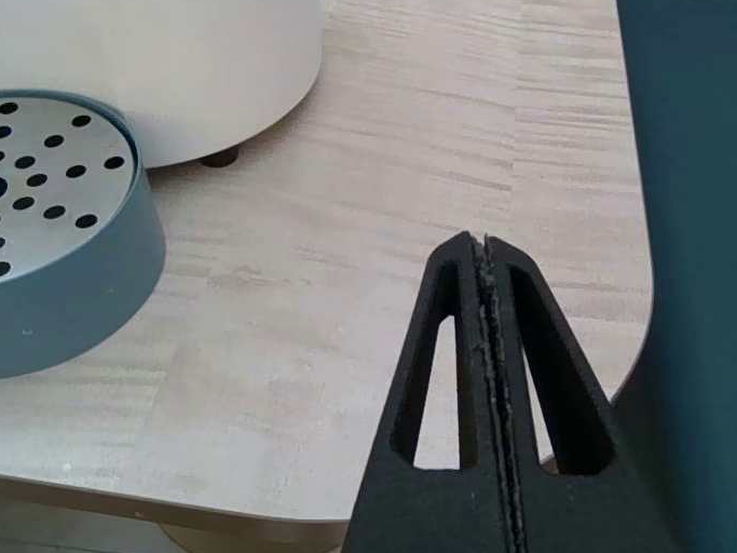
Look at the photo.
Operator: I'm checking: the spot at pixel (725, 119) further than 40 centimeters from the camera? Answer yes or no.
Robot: yes
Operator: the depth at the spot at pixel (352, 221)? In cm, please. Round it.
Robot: Depth: 34 centimeters.
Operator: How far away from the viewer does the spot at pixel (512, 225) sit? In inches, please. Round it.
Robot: Depth: 14 inches.
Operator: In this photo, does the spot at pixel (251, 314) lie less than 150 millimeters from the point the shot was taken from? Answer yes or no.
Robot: no
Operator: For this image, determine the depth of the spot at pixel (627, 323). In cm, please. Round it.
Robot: The depth is 31 centimeters.
